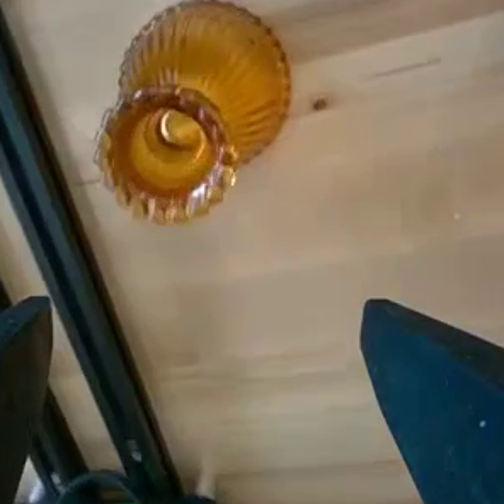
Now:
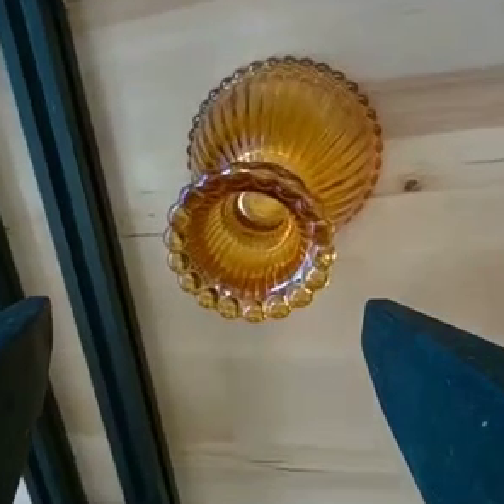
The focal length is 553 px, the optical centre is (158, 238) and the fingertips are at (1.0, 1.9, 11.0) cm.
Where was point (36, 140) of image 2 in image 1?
out of view
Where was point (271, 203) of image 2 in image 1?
[188, 124]
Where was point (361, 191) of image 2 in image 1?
[274, 112]
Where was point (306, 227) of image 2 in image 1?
[210, 133]
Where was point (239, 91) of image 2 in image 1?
[154, 34]
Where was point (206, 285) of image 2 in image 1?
[136, 198]
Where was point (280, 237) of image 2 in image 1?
[197, 152]
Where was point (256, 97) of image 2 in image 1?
[168, 37]
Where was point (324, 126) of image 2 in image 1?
[233, 57]
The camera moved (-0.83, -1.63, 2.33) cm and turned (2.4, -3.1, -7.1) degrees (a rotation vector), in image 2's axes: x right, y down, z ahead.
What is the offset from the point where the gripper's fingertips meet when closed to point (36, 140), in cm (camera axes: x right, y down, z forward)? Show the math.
In image 1: out of view, so can't triangulate
Depth ≈ 21.2 cm
Right of the camera = (x − centre x) × depth ÷ focal length = (36 − 158) × 21.2 ÷ 553 = -4.7 cm
Down from the camera = (y − centre y) × depth ÷ focal length = (140 − 238) × 21.2 ÷ 553 = -3.8 cm
From the fingertips = (right, down, depth) − fingertips = (-4.7, -3.8, 21.2) − (1.0, 1.9, 11.0) = (-5.7, -5.7, 10.2) cm
Between the fingers? no
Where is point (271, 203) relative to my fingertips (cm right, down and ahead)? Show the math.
In image 1: (188, 124)
Lens distortion: small
Without the rotation = (188, 124) rotated by (-2.4, 3.1, 7.1) degrees = (230, 154)
Disparity in y = 154 − 203 = -49 px
Pixels from centre = 154 − 238 = -84 px
Depth = (focal length × move down − pixels from centre × move ahead) ÷ disparity = (553 × (-1.63) − (-84) × 2.33) ÷ (-49) = (-901.39 − (-195.72)) ÷ (-49) = -705.67 ÷ (-49) = 14.4 cm
Right of the camera = (x − centre x) × depth ÷ focal length = (271 − 158) × 14.4 ÷ 553 = 2.9 cm
Down from the camera = (y − centre y) × depth ÷ focal length = (203 − 238) × 14.4 ÷ 553 = -0.9 cm
From the fingertips = (right, down, depth) − fingertips = (2.9, -0.9, 14.4) − (1.0, 1.9, 11.0) = (1.9, -2.8, 3.4) cm
Between the fingers? no
